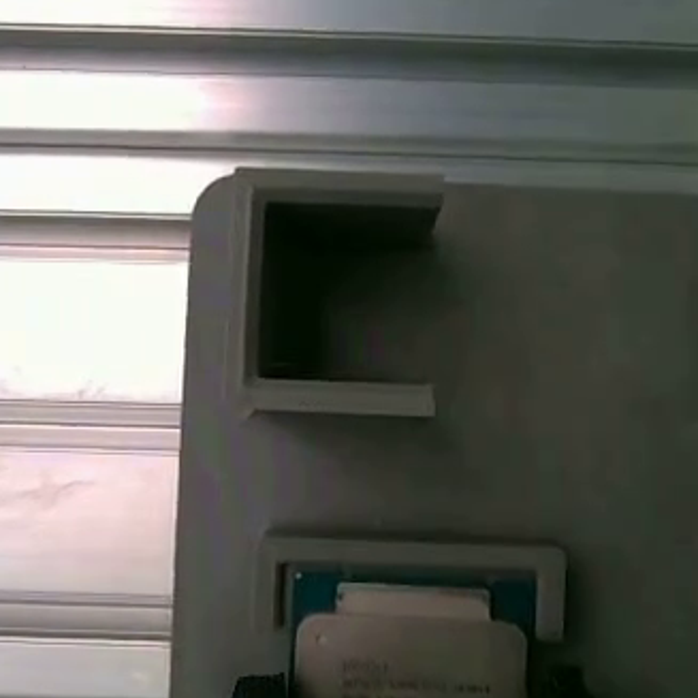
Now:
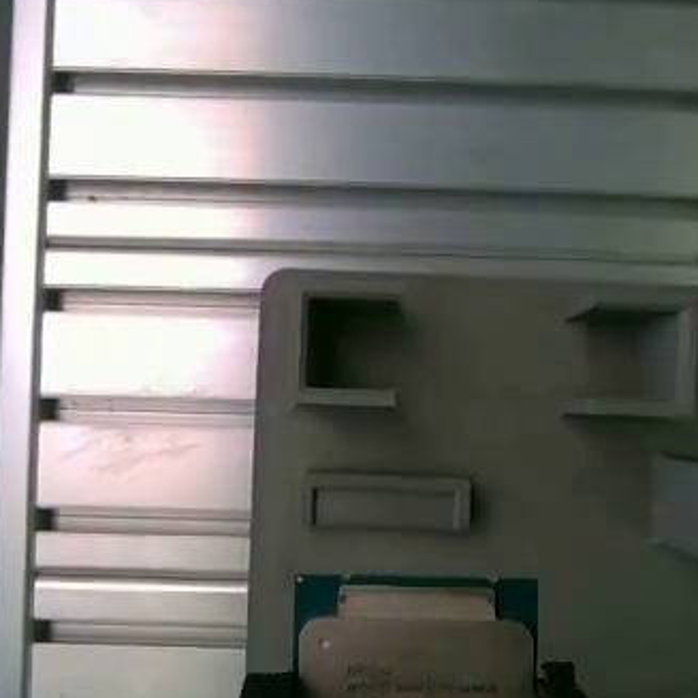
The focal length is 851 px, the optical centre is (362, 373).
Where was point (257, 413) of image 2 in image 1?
[183, 422]
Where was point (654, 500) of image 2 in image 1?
out of view
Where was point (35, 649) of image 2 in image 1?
out of view
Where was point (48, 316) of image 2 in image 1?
out of view
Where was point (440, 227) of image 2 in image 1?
[504, 110]
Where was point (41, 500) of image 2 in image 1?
out of view
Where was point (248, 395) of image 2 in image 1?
[173, 395]
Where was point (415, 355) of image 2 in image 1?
[463, 325]
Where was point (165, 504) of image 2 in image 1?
[30, 584]
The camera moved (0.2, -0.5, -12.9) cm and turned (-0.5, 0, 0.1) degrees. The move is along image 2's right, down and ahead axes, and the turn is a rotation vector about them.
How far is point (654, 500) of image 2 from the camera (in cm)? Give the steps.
In image 1: out of view, so can't triangulate
Depth by eye ≈ 29.9 cm
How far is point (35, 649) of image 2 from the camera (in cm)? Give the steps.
In image 1: out of view, so can't triangulate
Depth by eye ≈ 30.4 cm
